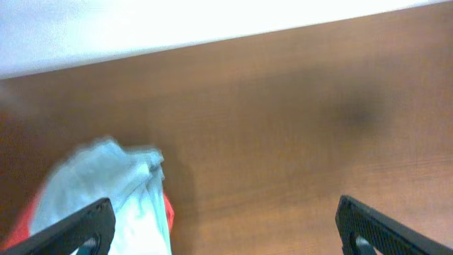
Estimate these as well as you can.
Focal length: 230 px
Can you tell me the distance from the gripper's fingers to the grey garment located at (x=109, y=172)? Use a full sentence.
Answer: The Euclidean distance from the gripper fingertips to the grey garment located at (x=109, y=172) is 30 cm.
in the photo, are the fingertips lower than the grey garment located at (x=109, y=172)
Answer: Yes.
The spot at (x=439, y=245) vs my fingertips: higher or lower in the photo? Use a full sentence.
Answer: The spot at (x=439, y=245) is lower in the photo.
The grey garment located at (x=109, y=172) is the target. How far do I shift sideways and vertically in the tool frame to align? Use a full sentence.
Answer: To line the gripper up with the grey garment located at (x=109, y=172) in its own frame, it should move 17 cm to the left and 13 cm down.
